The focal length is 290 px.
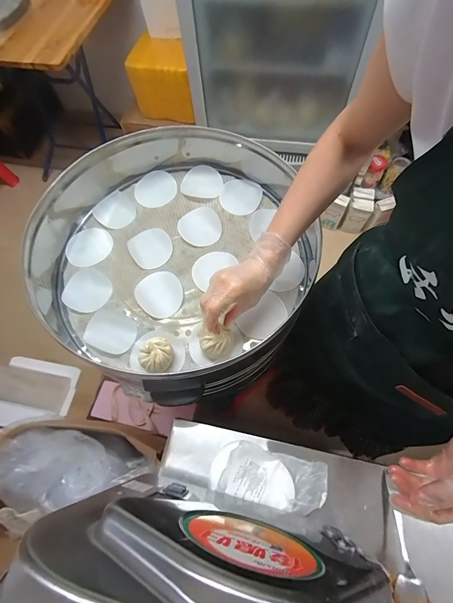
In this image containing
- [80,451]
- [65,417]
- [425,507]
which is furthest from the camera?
[65,417]

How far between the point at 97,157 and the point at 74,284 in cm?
25.8

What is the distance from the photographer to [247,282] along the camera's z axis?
42.6 cm

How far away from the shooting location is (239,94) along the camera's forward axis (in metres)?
1.221

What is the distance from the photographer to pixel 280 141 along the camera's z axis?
1281 mm

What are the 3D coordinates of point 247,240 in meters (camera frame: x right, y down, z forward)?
(0.043, -0.127, 0.615)

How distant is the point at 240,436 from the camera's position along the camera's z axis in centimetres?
48.9

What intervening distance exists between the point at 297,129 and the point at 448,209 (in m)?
1.231

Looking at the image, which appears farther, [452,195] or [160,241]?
[160,241]

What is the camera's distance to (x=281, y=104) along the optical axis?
1230 mm

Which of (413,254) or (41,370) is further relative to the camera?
(41,370)

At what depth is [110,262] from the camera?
0.612m

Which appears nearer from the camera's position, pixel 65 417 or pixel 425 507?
pixel 425 507

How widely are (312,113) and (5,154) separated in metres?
1.792

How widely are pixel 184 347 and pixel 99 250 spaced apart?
0.281 metres

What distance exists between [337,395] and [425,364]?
0.416 metres

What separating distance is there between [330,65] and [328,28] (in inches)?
4.75

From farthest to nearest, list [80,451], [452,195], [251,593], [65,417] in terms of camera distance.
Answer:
[65,417]
[80,451]
[452,195]
[251,593]

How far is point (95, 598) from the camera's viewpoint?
14.7 cm

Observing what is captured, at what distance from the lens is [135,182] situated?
2.243ft

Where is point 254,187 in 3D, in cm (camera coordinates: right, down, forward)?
(6.2, -25.2, 65.1)

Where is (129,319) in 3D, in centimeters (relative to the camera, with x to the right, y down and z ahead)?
(-18.3, 3.4, 55.5)

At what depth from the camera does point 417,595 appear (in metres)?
0.369
